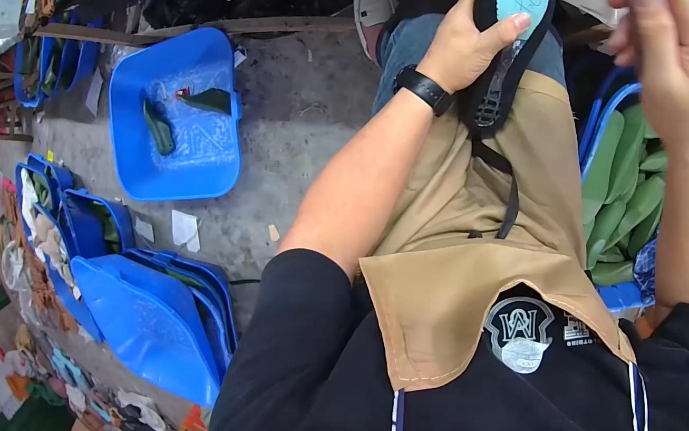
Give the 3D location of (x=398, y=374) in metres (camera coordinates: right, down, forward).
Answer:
(0.030, 0.105, 0.193)

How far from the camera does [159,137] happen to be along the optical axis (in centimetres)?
105.5

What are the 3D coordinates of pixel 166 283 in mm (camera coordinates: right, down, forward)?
(-519, 202, 818)

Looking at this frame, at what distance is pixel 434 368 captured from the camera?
19.8 cm

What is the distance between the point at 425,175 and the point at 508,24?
20.4 cm

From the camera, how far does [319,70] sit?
93.5cm

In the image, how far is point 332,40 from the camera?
2.824 ft

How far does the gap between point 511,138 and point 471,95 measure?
0.254 ft

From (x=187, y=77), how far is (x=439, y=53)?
1044 millimetres

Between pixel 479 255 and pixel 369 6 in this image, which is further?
pixel 369 6

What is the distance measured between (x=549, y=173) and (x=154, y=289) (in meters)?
0.943

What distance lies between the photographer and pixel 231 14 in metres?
0.878

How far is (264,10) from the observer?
83.5cm

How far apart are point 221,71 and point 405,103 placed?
915 millimetres

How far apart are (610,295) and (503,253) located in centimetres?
65.2

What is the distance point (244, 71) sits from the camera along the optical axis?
0.968 metres

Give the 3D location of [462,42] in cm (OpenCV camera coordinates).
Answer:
(11.0, -16.8, 26.7)

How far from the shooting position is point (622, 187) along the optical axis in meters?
0.488

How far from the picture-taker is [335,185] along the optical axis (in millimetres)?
324
